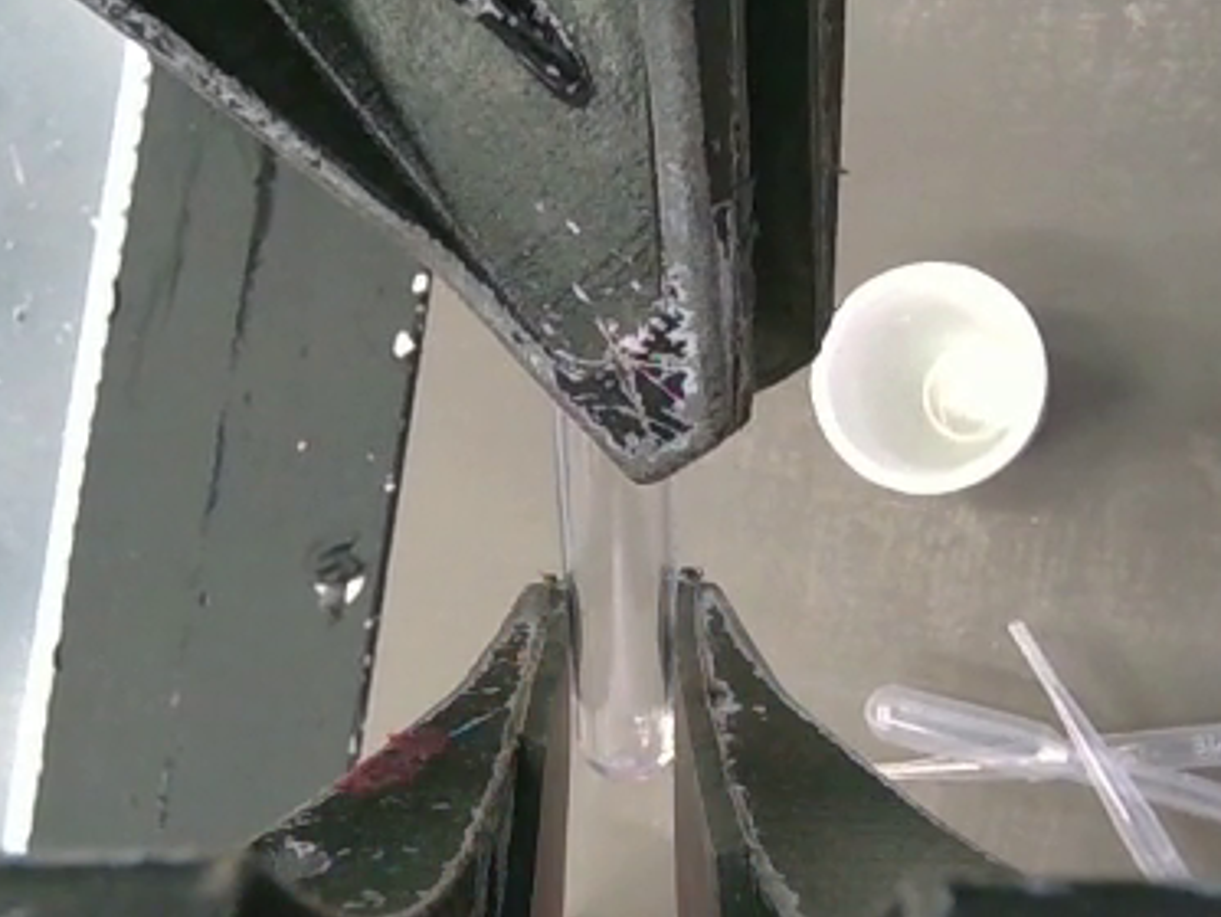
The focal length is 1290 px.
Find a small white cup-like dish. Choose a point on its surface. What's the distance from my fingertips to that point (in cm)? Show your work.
Where the fingertips would meet: at (628, 617), depth ≈ 14.9 cm
Small white cup-like dish: at (928, 384), depth ≈ 27.2 cm
Forward = object depth - fingertip depth = 27.2 - 14.9 = 12.3 cm
Right of the fingertips ≈ 6.0 cm
Down from the fingertips ≈ -3.3 cm
Total distance = sqrt(forward^2 + right^2 + down^2) = sqrt(12.3^2 + 6.0^2 + (-3.3)^2) = 14.1 cm
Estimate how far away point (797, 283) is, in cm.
12.1
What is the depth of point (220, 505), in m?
0.371
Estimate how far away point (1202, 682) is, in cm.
25.5
